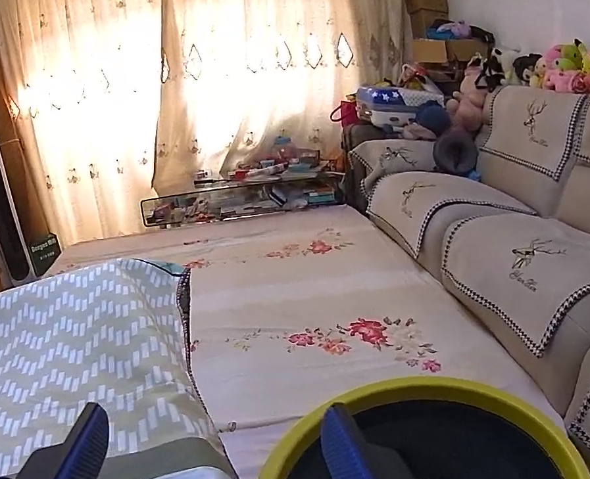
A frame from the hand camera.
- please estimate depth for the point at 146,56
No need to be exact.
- 2446 mm
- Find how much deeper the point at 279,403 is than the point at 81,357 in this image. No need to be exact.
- 666 mm
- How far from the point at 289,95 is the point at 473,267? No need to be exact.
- 1954 mm
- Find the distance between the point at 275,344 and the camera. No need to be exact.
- 1195 mm
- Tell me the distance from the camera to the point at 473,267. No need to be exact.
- 1218 mm
